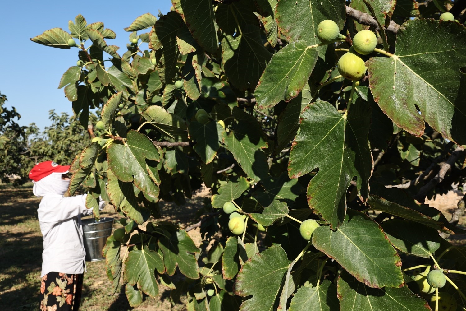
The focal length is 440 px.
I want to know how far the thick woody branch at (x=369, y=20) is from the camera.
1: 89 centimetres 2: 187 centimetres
1
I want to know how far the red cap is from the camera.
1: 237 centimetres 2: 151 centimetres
1
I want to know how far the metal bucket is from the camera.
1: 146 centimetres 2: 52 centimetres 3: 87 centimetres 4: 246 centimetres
4
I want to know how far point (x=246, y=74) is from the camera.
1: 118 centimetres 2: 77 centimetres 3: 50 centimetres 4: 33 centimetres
1
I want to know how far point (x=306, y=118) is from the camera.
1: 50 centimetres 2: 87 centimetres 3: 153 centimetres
2
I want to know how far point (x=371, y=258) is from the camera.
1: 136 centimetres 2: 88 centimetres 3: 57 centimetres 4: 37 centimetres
2
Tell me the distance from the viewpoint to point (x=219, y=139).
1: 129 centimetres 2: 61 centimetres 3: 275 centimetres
1
